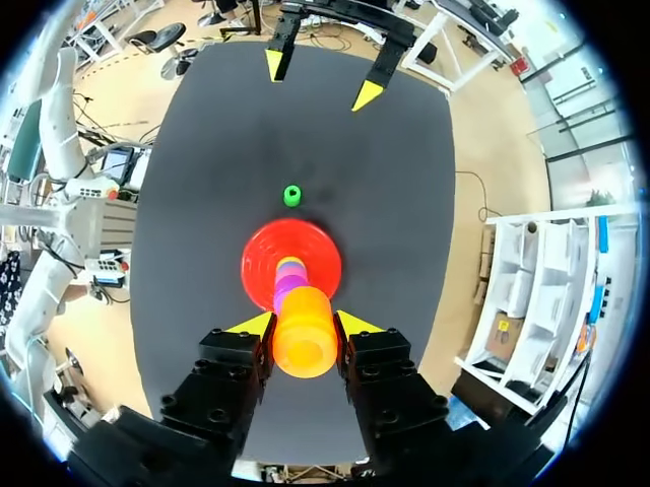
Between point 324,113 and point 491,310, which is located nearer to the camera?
point 324,113

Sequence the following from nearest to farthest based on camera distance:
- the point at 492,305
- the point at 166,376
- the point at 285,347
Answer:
the point at 285,347
the point at 166,376
the point at 492,305

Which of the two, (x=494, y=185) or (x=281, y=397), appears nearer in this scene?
(x=281, y=397)

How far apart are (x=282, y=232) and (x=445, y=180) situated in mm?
378

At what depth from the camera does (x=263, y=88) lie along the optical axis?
0.367 metres

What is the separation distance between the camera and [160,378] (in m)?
0.338

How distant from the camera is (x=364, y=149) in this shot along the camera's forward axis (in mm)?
389

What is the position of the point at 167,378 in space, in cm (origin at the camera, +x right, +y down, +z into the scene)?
(-35.0, 34.2, 34.1)

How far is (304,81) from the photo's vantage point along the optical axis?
37.6 centimetres

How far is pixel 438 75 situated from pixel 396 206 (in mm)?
1757

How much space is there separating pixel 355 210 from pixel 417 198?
14.2cm

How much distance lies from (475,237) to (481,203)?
27.4cm

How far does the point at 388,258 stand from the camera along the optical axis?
1.295ft

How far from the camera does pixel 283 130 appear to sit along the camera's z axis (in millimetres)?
372

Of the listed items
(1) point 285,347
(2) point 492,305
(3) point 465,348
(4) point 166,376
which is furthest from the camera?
(3) point 465,348

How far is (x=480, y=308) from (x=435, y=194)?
1469mm

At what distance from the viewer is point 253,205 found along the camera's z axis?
36.7 centimetres

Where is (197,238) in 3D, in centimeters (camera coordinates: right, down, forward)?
(-21.2, 0.3, 35.6)

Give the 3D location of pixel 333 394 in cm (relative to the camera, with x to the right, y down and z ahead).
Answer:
(4.7, 35.2, 38.6)

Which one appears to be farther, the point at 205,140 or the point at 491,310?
the point at 491,310

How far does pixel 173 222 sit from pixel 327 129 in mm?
350

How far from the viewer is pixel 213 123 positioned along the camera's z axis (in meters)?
0.356

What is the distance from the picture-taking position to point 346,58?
1.272 feet
